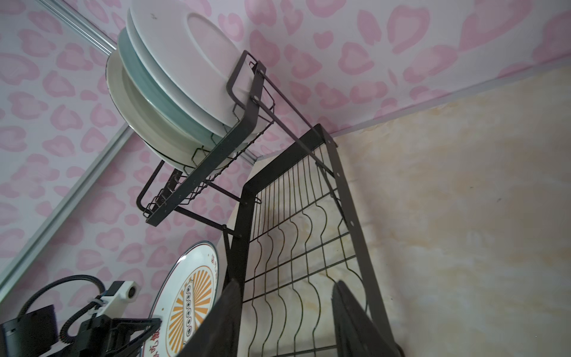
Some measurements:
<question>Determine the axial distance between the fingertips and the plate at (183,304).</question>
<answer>about 6.2 in</answer>
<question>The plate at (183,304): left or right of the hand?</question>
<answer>left</answer>
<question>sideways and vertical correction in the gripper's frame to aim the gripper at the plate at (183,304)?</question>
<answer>6.9 in to the left, then 9.8 in down</answer>
